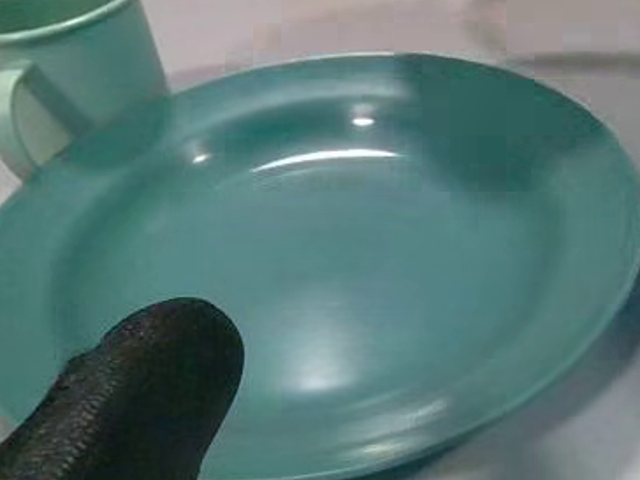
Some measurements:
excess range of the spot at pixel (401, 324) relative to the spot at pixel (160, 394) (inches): 5.8
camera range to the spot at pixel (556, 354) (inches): 7.2
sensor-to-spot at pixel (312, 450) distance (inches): 7.0
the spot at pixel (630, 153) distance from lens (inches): 10.9
